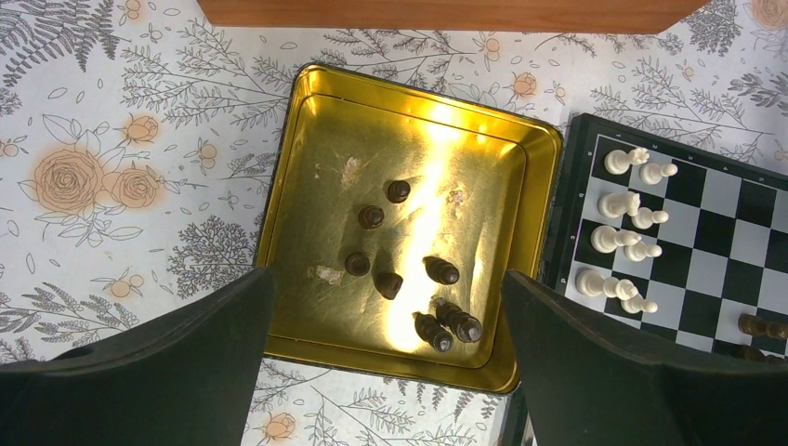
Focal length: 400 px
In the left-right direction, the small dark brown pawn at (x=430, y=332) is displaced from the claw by 2.4 centimeters to the right.
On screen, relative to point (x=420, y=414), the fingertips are higher.
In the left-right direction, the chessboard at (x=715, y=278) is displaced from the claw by 24.6 centimeters to the right.
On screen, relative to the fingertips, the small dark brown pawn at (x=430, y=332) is lower.
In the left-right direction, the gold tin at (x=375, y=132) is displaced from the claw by 1.2 centimeters to the left.
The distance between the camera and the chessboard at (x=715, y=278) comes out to 30.2 centimeters.
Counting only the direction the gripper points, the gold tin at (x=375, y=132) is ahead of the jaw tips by 14.9 centimeters.
